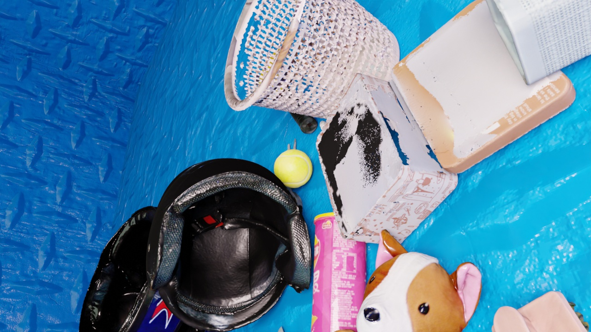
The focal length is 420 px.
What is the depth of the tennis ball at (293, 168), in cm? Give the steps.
Opposite edges: (293, 148), (293, 188)
True size ≈ 6.7 cm
Size in the image = 188 − 148 = 40 px
Depth = focal length × true size / size in the image = 420 × 6.7 / 40 = 70.3 cm
